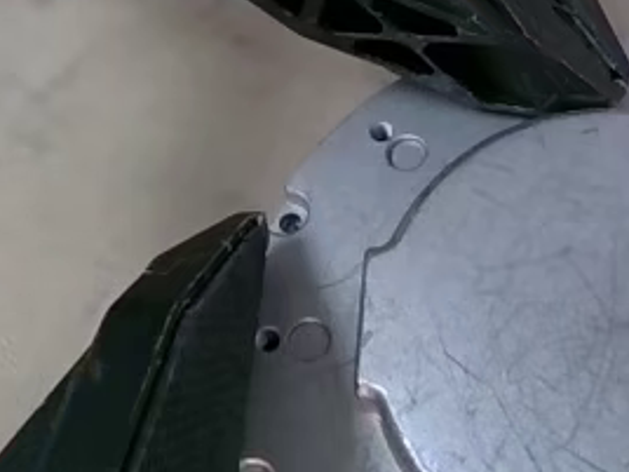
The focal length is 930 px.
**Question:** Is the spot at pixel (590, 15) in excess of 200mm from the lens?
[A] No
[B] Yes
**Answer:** A

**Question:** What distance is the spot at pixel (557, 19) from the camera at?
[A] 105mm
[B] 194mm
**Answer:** A

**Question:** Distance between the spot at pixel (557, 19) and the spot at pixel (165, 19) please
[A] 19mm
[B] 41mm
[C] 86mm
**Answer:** C

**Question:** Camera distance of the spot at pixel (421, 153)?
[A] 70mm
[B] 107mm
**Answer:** B

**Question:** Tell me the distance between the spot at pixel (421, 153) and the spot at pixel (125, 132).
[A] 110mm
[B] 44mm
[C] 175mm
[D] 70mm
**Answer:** D

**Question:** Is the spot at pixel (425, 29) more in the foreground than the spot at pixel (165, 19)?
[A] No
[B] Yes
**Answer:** B

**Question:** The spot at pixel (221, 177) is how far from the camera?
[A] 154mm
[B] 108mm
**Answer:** A

